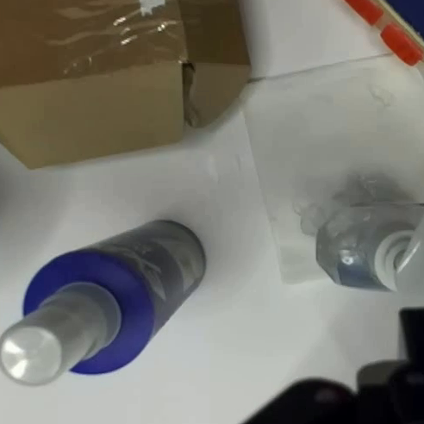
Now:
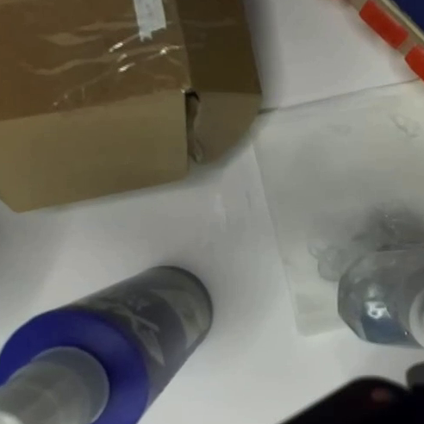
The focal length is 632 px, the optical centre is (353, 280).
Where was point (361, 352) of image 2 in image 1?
[338, 297]
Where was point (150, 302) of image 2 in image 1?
[153, 249]
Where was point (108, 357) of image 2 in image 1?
[120, 291]
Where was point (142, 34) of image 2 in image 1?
[143, 9]
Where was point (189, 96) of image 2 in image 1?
[185, 66]
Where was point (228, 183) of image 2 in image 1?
[220, 145]
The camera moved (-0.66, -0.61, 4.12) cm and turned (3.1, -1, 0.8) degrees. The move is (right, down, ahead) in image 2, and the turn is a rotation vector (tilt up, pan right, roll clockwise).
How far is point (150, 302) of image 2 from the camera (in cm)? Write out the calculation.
Match in image 1: (153, 249)
Lens distortion: small
With the camera's turn undone = (153, 249) rotated by (-3.1, 1, -0.8) degrees = (165, 286)
Disparity in y = 286 - 302 = -16 px
Pixels from centre = 286 - 280 = 6 px
Depth = (focal length · move down - pixels from centre · move ahead) / disparity = (632 · (-0.61) - 6 · 4.12) / (-16) = (-385.52 - 24.72) / (-16) = -410.24 / (-16) = 25.6 cm
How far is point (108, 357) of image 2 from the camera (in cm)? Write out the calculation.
Match in image 1: (120, 291)
Lens distortion: small
With the camera's turn undone = (120, 291) rotated by (-3.1, 1, -0.8) degrees = (132, 328)
Disparity in y = 328 - 357 = -29 px
Pixels from centre = 328 - 280 = 48 px
Depth = (focal length · move down - pixels from centre · move ahead) / disparity = (632 · (-0.61) - 48 · 4.12) / (-29) = (-385.52 - 197.76) / (-29) = -583.28 / (-29) = 20.1 cm
